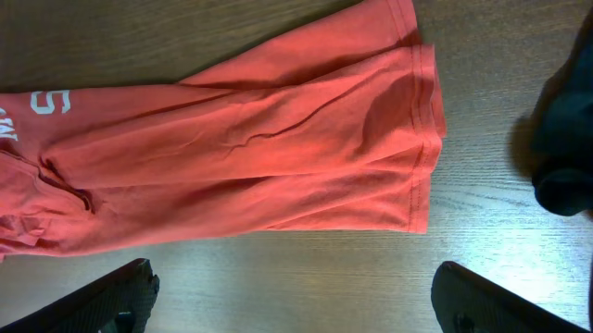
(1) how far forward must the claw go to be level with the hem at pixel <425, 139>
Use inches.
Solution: 5.1 inches
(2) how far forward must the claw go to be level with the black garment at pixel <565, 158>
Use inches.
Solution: 5.2 inches
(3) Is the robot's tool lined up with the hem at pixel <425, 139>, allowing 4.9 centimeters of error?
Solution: no
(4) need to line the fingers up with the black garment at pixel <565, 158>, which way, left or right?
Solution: right
